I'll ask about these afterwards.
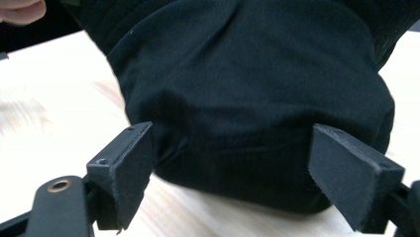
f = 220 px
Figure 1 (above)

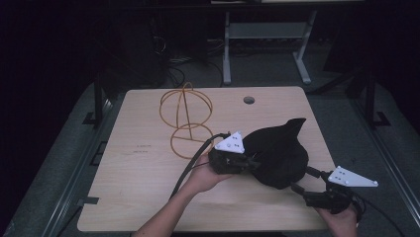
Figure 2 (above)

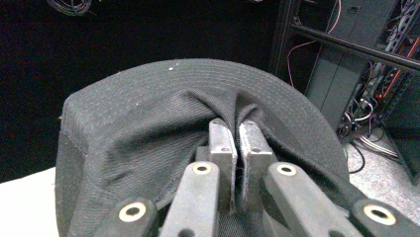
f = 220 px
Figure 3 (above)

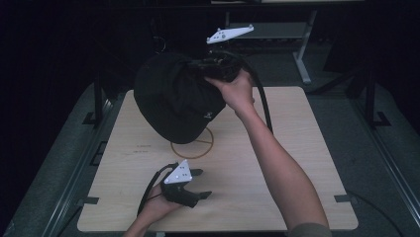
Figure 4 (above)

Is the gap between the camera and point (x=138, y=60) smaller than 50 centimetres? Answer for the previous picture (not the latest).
no
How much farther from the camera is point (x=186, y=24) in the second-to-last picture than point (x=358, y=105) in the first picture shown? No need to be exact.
95 centimetres
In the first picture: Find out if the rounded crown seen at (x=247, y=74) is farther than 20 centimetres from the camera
no
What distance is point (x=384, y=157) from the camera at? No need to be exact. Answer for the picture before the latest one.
139 centimetres
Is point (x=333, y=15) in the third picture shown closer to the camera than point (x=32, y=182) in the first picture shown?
no
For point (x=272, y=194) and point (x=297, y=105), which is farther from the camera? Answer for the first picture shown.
point (x=272, y=194)
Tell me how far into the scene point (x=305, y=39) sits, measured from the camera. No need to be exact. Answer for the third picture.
119 centimetres
